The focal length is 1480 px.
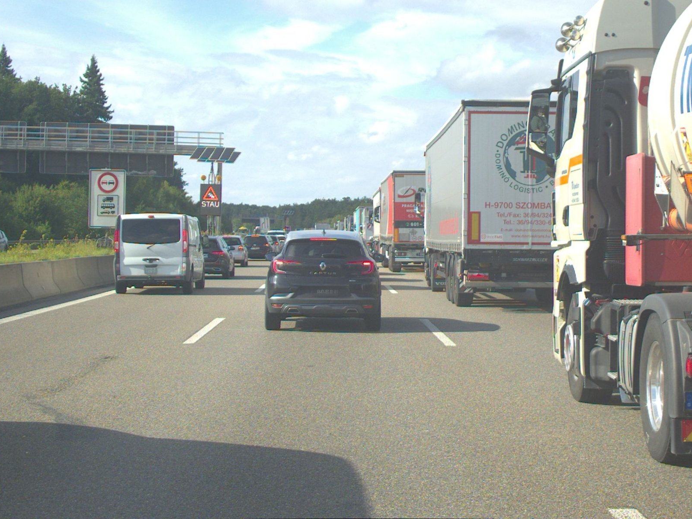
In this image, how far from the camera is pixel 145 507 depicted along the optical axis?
818 centimetres

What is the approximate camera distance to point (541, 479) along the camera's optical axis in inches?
359

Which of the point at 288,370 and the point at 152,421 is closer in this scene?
the point at 152,421

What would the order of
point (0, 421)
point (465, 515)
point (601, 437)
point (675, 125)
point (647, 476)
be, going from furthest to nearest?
point (0, 421) → point (601, 437) → point (675, 125) → point (647, 476) → point (465, 515)

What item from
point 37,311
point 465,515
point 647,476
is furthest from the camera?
point 37,311

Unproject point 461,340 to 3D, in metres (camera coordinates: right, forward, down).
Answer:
(1.62, 20.76, 1.13)

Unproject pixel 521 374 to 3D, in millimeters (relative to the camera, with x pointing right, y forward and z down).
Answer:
(1889, 15929, 1231)

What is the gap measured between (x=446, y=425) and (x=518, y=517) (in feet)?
12.5

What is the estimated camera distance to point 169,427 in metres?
11.6

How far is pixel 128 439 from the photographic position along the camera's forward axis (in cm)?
1091

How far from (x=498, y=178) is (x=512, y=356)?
9973mm

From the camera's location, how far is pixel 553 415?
1249 centimetres

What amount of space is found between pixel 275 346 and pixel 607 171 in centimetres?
783

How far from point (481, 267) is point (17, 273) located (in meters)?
9.62

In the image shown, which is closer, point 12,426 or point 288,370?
point 12,426

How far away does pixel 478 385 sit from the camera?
14.9 m

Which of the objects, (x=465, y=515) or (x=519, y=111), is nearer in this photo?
(x=465, y=515)

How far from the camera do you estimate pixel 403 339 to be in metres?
21.0

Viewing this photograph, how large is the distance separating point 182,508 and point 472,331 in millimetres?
14827

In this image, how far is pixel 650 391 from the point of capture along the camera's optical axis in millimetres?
10209

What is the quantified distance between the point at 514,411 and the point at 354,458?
3150mm

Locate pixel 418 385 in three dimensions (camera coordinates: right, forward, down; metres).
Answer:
(0.73, 14.90, 1.26)

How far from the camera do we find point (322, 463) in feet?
32.0
